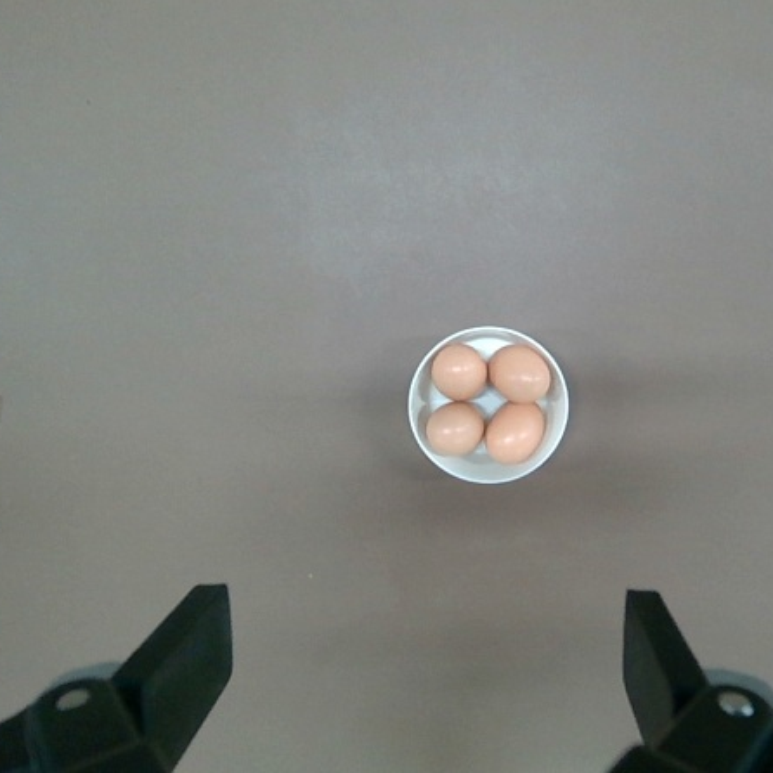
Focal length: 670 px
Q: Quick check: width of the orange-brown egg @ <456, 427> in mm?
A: 43 mm
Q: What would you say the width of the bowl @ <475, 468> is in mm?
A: 122 mm
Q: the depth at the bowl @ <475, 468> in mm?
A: 516 mm
